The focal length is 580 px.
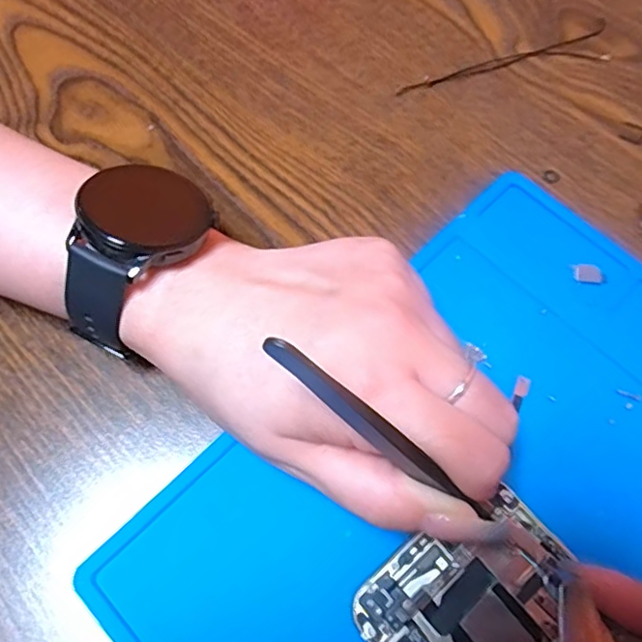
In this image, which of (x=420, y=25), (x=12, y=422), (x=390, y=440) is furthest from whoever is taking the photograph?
(x=420, y=25)

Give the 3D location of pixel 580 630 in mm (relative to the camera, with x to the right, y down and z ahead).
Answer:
(60, 72, 136)

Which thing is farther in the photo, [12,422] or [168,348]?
[12,422]

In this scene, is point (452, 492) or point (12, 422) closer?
point (452, 492)

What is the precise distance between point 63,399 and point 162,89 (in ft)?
0.488

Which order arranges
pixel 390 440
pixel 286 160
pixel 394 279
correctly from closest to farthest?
pixel 390 440, pixel 394 279, pixel 286 160

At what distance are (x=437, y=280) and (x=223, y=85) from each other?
0.449 feet

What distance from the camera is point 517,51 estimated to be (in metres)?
0.280

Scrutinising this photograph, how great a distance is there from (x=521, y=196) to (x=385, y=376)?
0.430 ft

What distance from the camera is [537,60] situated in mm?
279

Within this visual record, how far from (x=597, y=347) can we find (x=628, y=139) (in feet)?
0.346

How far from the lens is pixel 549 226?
239 millimetres

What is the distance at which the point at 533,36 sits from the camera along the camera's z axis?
0.284 metres

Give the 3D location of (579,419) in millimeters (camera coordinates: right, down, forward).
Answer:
(93, 35, 209)

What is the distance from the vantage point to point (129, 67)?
0.274m

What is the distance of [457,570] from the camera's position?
186 mm

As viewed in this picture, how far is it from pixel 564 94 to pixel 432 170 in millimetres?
78

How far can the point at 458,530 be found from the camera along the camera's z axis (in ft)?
0.519

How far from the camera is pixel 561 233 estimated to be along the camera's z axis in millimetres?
237

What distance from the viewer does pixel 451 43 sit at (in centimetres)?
28.2

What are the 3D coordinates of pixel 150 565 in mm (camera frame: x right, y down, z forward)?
(-56, 80, 192)

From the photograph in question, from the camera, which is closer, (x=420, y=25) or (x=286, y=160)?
(x=286, y=160)

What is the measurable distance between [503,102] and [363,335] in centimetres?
16.8
